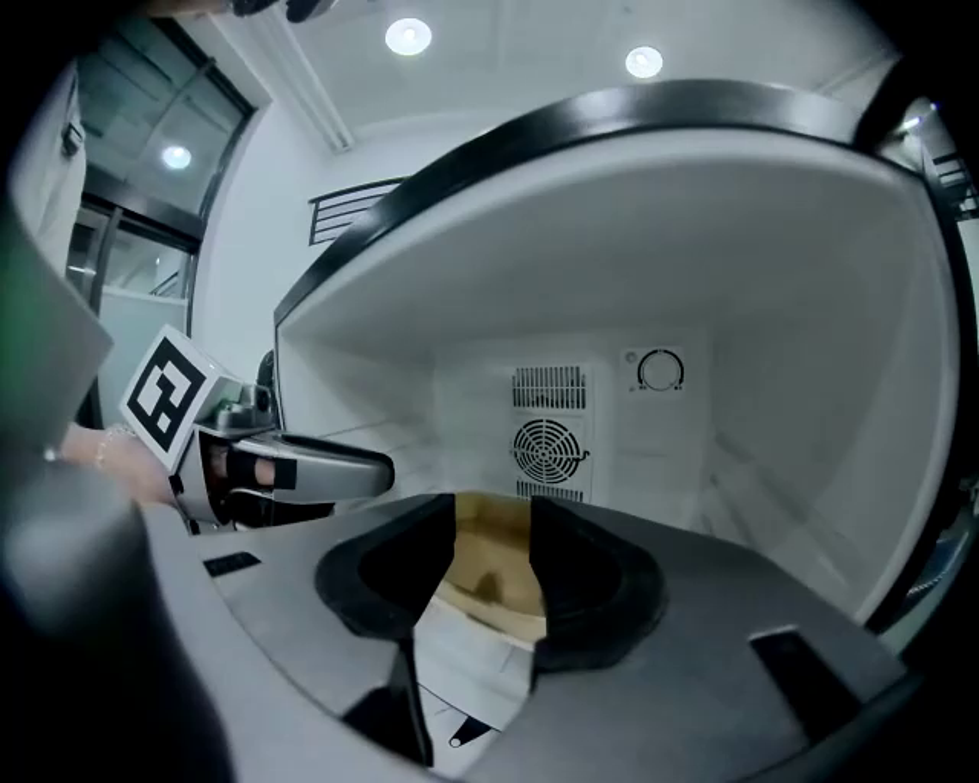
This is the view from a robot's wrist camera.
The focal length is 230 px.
I need the width of the fan grille. Measure in inches.
=> 3.4 in
how far away is the fan grille from the camera in this shot
Measure in inches.
=> 10.0 in
